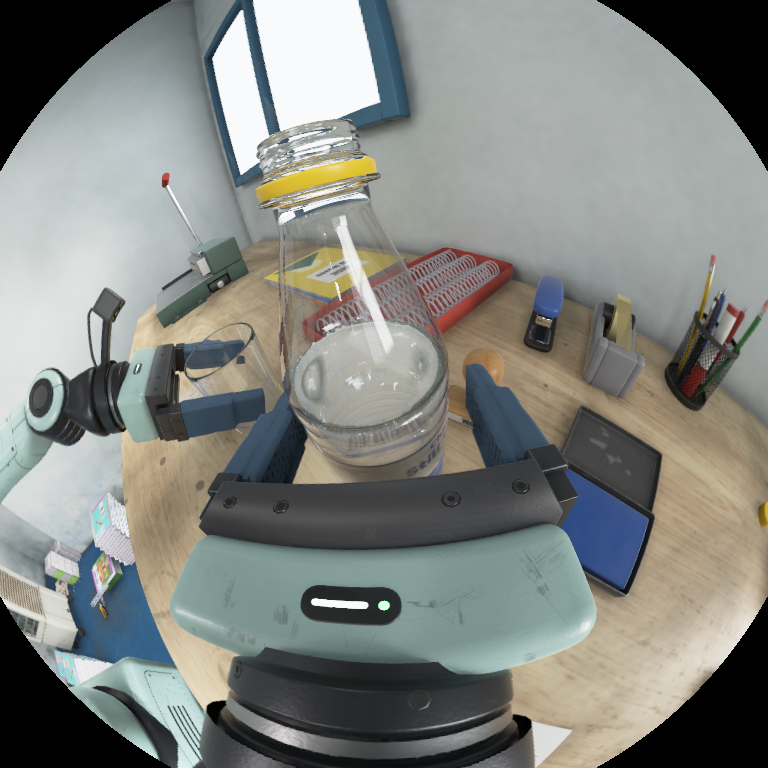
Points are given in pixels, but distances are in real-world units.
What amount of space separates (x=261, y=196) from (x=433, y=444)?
100 millimetres

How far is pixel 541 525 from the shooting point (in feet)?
0.149

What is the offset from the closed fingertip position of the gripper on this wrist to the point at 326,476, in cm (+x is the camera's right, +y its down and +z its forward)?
(-4.9, 7.1, 5.8)

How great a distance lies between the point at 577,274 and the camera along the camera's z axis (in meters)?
0.309

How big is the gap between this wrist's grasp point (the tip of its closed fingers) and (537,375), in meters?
0.191

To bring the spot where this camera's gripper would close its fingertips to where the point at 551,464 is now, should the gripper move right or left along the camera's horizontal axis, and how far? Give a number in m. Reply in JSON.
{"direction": "right", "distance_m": 0.051}

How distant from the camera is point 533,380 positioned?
24.7 centimetres

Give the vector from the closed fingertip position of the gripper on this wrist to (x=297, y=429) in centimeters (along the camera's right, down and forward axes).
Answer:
(-4.8, 1.8, -1.6)

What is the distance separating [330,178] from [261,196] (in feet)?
0.058

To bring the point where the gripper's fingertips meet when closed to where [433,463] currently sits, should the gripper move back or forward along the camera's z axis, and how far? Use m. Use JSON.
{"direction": "back", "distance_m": 0.039}

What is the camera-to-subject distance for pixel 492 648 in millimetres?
25

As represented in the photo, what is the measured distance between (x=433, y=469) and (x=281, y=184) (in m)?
0.122

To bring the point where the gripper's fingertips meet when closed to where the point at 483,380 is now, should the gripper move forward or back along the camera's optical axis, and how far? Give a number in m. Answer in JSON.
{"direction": "back", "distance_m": 0.030}

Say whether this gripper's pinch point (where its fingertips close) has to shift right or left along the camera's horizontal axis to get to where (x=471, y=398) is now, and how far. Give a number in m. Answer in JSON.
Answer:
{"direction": "right", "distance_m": 0.047}

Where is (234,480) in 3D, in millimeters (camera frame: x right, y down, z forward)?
(-55, 35, 82)

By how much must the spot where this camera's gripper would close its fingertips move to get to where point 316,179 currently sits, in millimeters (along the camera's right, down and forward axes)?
(-14, -49, -112)

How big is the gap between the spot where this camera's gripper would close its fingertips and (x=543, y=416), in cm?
16.4

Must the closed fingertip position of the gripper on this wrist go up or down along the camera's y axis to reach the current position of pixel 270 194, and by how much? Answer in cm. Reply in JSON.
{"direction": "up", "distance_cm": 4.9}

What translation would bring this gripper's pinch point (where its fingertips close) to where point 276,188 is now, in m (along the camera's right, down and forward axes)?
(-0.023, -0.049, -0.111)

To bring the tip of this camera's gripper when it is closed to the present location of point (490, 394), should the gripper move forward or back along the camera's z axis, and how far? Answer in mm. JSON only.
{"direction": "back", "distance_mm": 41}
